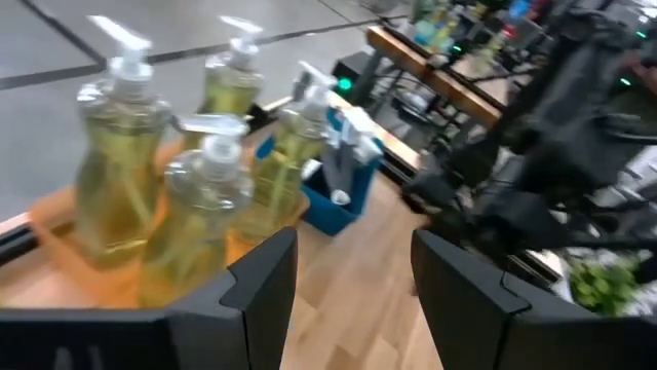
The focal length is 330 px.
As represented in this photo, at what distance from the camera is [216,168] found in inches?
9.00

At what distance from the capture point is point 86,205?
0.299m

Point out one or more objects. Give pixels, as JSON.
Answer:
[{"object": "orange tray", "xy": [62, 245]}]

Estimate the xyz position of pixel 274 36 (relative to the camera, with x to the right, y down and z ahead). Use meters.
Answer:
(-0.519, -1.395, 3.066)

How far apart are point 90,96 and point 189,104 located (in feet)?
5.894

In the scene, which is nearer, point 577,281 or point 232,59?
point 232,59

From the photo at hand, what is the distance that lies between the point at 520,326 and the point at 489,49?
7.031 feet

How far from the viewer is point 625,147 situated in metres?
0.316

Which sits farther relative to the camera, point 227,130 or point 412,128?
point 412,128

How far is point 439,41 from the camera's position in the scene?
5.791 ft

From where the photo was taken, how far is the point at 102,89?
0.250m

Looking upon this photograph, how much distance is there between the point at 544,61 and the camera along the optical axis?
0.544 meters

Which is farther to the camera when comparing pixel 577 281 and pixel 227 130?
pixel 577 281

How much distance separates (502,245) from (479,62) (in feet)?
6.151

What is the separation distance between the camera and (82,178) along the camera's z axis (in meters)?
0.295

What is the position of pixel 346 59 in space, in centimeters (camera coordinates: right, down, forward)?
(10.0, -81.3, 210.7)

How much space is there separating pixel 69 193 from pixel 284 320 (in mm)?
347

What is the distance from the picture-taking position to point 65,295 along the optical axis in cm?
32.2
